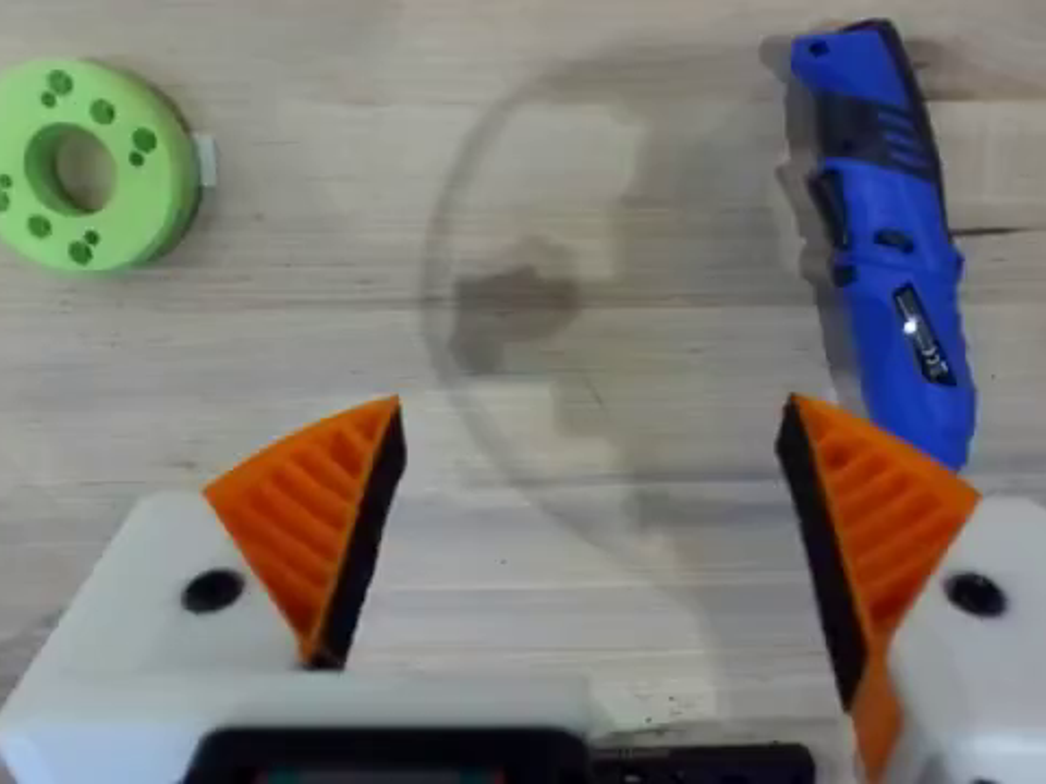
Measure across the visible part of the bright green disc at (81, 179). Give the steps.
True span ≈ 8.6 cm
Edges: (81, 62), (81, 271)
Apparent span = 271 − 62 = 209 px
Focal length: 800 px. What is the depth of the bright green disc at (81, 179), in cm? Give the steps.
Distance from the camera = focal length × true span / apparent span = 800 × 8.6 / 209 = 32.9 cm
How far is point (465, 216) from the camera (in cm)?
36.2
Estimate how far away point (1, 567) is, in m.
0.400
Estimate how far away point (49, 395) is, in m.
0.378
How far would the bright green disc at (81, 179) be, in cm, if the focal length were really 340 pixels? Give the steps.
Distance from the camera = focal length × true span / apparent span = 340 × 8.6 / 209 = 14.0 cm
